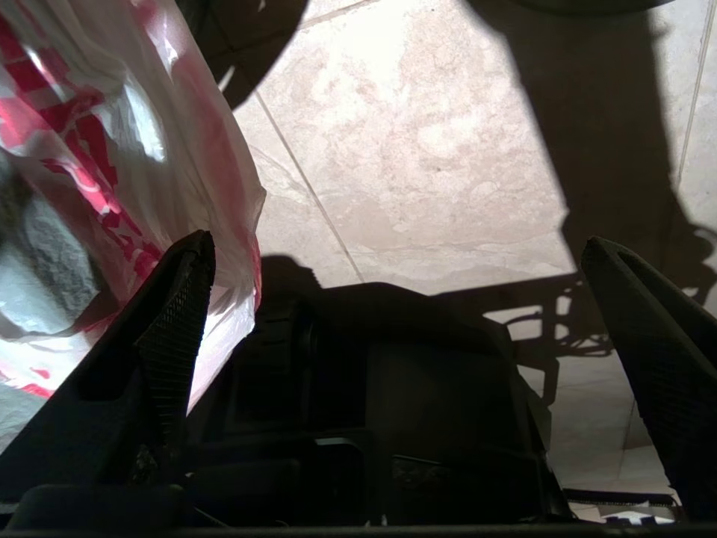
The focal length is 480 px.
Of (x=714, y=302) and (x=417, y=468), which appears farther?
(x=714, y=302)

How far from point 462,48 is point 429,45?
0.023 m

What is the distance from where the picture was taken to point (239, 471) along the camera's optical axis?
395mm

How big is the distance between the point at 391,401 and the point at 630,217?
0.291 m

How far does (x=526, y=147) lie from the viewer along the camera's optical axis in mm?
390

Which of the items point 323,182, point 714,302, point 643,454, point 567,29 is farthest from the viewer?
point 643,454

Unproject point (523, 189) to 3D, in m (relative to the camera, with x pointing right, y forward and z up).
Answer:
(0.146, 0.424, 0.070)

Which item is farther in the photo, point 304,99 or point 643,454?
point 643,454

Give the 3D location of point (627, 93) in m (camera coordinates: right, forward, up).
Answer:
(0.198, 0.352, 0.129)

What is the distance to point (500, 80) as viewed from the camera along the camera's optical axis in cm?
34.6

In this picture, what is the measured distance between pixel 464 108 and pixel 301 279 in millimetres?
252

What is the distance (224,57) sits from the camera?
338 millimetres

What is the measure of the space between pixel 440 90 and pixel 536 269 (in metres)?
0.239

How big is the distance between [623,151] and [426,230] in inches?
7.06

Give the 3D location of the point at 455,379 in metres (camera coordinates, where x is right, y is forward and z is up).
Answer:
(0.108, 0.535, -0.123)

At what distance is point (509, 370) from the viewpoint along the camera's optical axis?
0.579m

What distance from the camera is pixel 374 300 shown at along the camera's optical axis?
0.552m

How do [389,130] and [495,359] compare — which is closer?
[389,130]

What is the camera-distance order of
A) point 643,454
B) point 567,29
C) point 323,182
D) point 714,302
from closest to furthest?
point 567,29, point 323,182, point 714,302, point 643,454

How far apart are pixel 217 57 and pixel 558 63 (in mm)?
238

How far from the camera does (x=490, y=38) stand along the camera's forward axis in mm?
323

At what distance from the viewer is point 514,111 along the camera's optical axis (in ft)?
1.197

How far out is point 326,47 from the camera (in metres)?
0.330
